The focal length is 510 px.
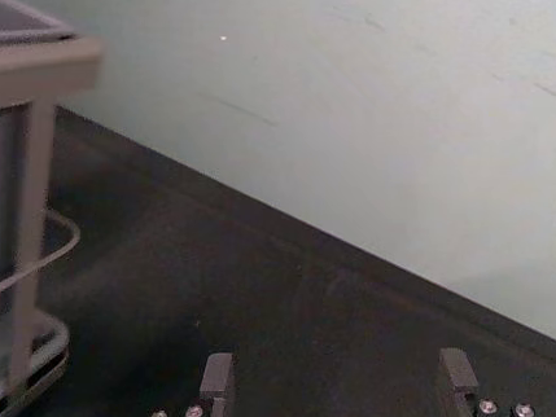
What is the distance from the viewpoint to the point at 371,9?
61.5cm

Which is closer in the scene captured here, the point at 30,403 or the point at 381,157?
the point at 30,403

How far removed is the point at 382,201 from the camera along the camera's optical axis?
71.0 centimetres

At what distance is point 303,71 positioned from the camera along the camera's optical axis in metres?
0.677

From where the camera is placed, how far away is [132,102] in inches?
31.13

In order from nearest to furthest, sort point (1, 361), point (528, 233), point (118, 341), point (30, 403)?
point (1, 361), point (30, 403), point (118, 341), point (528, 233)

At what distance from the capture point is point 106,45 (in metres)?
0.767

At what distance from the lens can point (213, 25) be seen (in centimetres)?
69.6

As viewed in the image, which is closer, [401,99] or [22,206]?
[22,206]

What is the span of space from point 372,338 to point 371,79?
1.322 feet

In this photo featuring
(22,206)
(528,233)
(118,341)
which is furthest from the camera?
(528,233)

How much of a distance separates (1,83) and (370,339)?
10.70 inches

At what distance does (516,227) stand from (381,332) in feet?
1.306

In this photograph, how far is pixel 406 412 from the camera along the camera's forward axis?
302mm

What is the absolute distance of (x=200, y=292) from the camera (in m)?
0.327

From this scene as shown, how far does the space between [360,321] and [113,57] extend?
60.4cm

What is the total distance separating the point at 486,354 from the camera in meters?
0.362

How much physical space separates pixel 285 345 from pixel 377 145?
42.4 centimetres

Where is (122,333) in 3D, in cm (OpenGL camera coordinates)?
(-8.5, -6.8, -28.7)

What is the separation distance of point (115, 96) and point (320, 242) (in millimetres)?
527

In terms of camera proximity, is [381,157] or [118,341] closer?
[118,341]

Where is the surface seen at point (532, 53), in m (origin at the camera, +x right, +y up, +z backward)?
(0.297, 0.181, -0.572)

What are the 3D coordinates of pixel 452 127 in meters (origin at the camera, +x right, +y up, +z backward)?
(0.223, 0.103, -0.637)
